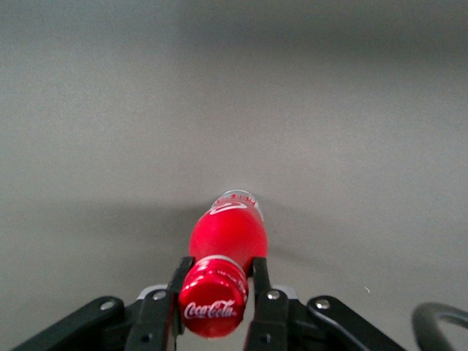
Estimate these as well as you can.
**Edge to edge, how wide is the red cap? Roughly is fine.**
1 inch

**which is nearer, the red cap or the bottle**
the red cap

